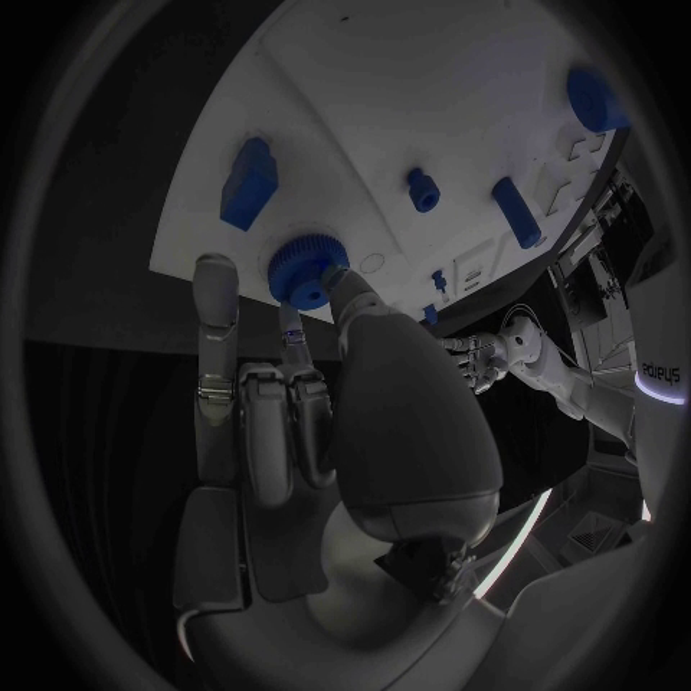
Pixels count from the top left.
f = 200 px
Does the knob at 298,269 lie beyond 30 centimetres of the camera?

No

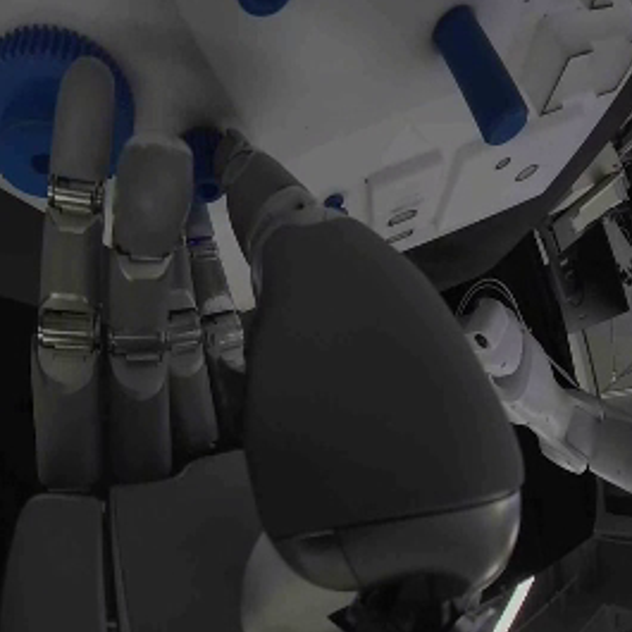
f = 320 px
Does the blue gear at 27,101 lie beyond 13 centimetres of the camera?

No

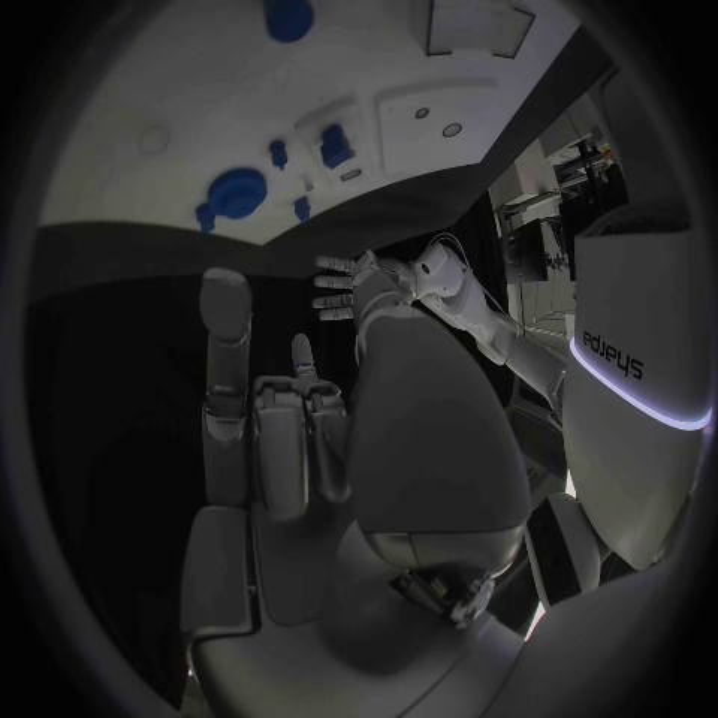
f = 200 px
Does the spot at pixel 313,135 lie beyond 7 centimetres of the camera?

Yes

